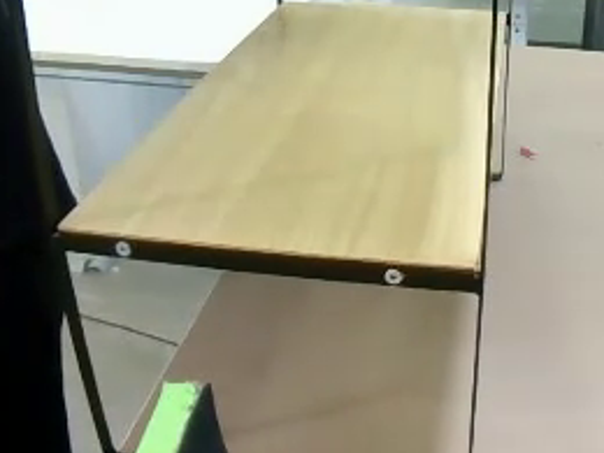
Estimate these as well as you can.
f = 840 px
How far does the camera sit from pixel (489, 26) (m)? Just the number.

0.642

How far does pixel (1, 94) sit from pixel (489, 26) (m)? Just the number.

0.409

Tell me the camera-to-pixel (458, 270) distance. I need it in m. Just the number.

0.350

